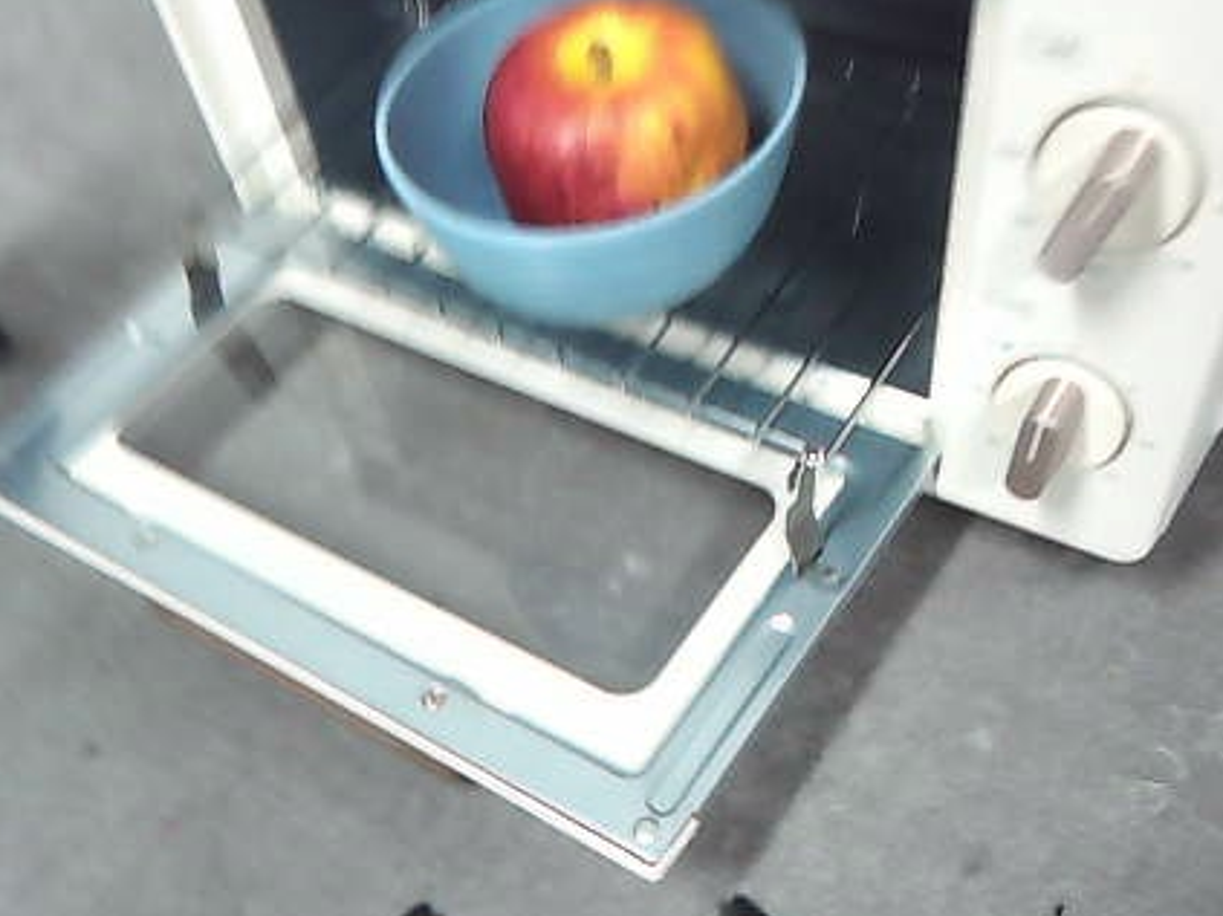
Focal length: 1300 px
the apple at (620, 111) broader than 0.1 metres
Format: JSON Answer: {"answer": false}
